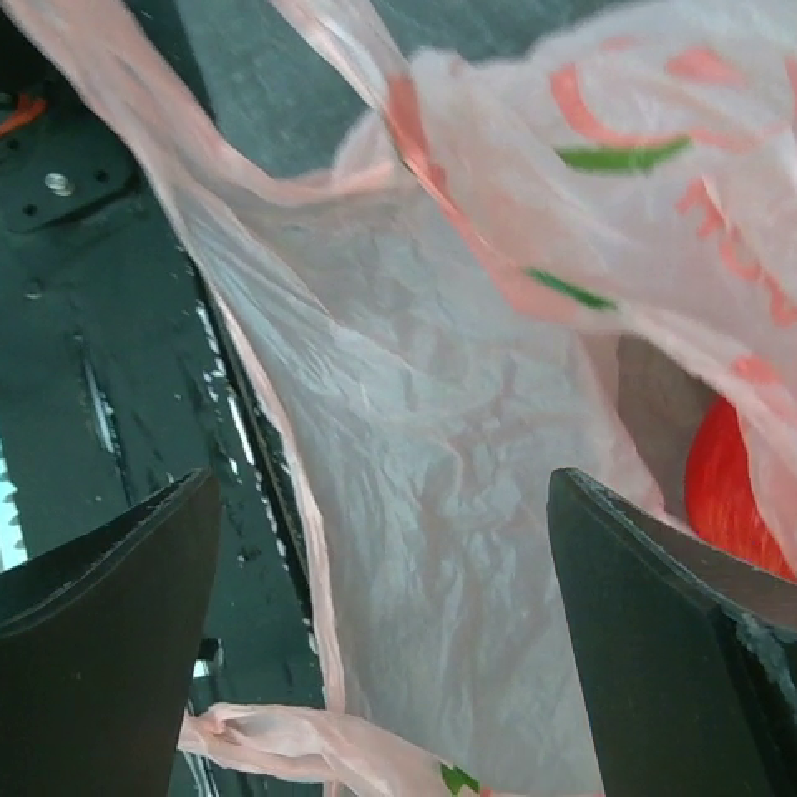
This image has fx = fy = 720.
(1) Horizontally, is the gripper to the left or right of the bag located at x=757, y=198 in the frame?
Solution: Left
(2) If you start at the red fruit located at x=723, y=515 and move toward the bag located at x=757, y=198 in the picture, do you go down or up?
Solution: Up
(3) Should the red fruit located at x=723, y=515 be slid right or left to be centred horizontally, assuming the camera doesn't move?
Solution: Left
